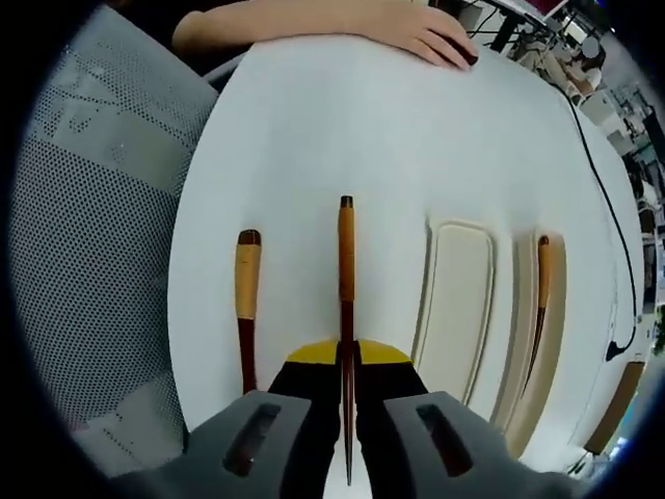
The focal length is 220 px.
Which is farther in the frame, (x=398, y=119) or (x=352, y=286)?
(x=398, y=119)

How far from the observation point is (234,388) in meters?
0.114

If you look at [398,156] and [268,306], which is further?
[398,156]

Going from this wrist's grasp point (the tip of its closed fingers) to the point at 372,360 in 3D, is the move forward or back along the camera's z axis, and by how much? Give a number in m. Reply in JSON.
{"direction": "back", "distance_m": 0.042}

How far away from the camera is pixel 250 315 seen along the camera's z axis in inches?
4.76

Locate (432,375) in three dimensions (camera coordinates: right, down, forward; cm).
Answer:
(5.9, 8.9, 11.8)

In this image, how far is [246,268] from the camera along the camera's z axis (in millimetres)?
124

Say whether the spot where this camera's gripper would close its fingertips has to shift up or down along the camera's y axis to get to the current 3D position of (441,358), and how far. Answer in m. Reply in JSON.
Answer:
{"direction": "down", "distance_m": 0.021}

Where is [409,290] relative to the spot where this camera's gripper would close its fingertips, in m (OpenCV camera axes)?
(0.030, -0.026, 0.002)

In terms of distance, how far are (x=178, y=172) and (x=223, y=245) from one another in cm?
10.1

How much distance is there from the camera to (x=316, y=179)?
143 millimetres

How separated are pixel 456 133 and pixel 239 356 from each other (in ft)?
0.785

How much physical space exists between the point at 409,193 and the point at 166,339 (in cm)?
23.8

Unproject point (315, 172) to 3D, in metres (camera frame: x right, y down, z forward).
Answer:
(-0.019, -0.048, 0.144)

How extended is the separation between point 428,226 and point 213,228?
0.484 feet

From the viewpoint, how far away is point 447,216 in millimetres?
139

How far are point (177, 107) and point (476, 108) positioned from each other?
294mm

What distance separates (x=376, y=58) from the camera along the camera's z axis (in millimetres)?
173

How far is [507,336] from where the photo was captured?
0.403 ft

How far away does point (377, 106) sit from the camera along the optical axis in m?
0.157

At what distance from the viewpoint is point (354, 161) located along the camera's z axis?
0.478 feet

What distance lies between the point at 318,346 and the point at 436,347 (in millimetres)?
79

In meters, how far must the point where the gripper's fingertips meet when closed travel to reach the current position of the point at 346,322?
0.014

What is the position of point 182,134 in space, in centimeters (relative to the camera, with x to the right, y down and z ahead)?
(-15.2, -10.2, 14.7)

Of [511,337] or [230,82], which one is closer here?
[511,337]
